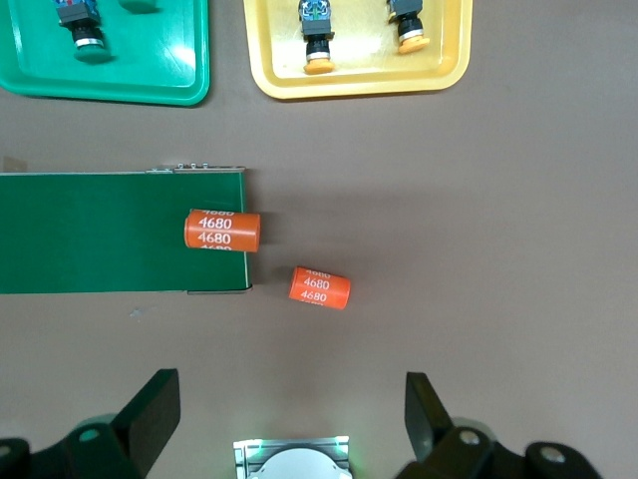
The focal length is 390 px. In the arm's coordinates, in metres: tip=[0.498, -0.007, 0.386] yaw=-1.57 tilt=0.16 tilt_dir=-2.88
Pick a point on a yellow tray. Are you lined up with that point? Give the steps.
Yellow tray: at (359, 84)
Going straight down, the gripper lands at: (298, 207)
Error right in the image ≈ 0.078 m
Error up in the image ≈ 0.158 m
Image right, in the arm's axes = (cos(yaw), sin(yaw)) = (cos(-1.57), sin(-1.57)) = (0.001, -1.000)
Image up, in the arm's axes = (-sin(yaw), cos(yaw)) = (1.000, 0.001)
Move = error right × image right + error up × image up = 0.078 × (0.001, -1.000) + 0.158 × (1.000, 0.001) = (0.158, -0.078) m
New position = tip + move = (0.498, -0.007) + (0.158, -0.078) = (0.656, -0.085) m
Length of the move = √(0.158² + (-0.078)²) = 0.176 m
Lined up (within 0.02 m)? 0.176 ≥ 0.02, so no
